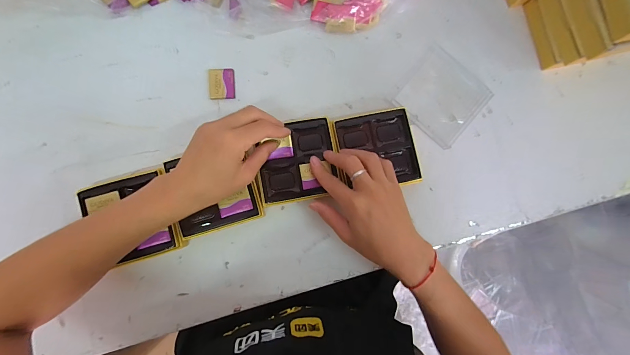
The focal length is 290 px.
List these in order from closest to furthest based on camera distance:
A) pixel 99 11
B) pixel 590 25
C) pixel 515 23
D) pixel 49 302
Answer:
1. pixel 49 302
2. pixel 590 25
3. pixel 99 11
4. pixel 515 23

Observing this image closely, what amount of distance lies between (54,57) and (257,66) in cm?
25.8

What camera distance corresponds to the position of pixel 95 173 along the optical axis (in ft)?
1.213

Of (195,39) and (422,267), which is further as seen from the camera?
(195,39)

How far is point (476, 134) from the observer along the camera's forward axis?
1.296 ft

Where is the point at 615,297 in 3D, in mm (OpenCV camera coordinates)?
(656, 261, 633)

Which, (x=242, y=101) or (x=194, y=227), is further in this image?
(x=242, y=101)

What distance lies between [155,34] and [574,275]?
95.0 cm

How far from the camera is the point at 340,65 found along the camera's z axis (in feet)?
1.291

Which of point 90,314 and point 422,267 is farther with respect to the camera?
point 90,314

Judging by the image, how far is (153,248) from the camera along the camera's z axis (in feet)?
1.091

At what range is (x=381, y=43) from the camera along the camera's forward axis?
15.67 inches

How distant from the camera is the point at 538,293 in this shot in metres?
0.698

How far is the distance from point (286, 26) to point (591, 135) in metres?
0.450

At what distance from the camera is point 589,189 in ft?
1.308

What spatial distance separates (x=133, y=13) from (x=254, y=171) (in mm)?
281

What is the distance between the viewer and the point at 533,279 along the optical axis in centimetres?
70.7

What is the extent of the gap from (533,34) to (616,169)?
218 mm

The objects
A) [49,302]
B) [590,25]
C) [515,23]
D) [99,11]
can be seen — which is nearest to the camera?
[49,302]

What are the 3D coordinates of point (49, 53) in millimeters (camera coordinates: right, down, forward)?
(-341, -159, 371)

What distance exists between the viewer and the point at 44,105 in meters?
0.365

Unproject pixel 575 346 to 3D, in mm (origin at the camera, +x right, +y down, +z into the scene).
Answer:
(600, 388, 665)

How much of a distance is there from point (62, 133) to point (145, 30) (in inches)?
6.66
